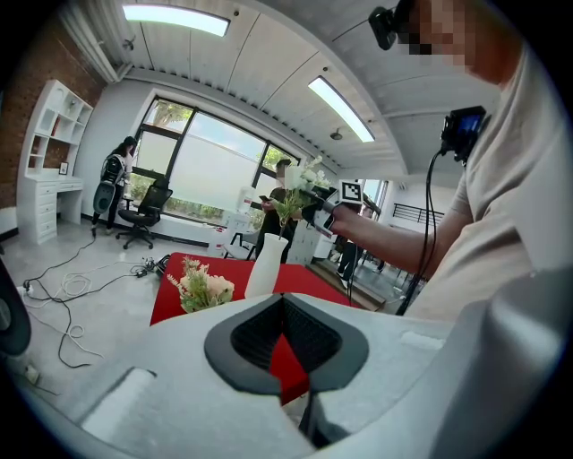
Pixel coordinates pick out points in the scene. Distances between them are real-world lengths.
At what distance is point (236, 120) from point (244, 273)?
298.1 cm

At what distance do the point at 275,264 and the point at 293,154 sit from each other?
342.3 cm

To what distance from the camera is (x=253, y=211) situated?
10.606 feet

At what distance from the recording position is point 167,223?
2005mm

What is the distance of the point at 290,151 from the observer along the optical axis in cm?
309.8

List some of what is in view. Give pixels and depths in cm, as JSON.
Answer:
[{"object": "vase", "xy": [266, 264], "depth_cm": 42.0}]

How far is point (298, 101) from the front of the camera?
1732 millimetres

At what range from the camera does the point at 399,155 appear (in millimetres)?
1732

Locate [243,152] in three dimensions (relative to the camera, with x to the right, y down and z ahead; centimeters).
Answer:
(-86.1, -164.8, 270.3)

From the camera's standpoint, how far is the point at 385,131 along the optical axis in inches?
55.81

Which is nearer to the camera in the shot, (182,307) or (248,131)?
(182,307)

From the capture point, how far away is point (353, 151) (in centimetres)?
259.7

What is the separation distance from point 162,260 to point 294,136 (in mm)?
3244

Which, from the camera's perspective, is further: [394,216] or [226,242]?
[394,216]

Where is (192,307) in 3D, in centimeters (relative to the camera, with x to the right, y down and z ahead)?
(-22.0, 19.5, 26.7)

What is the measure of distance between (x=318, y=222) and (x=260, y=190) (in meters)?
2.997

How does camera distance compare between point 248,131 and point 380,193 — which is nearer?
point 248,131

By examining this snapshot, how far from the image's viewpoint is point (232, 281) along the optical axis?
516 mm
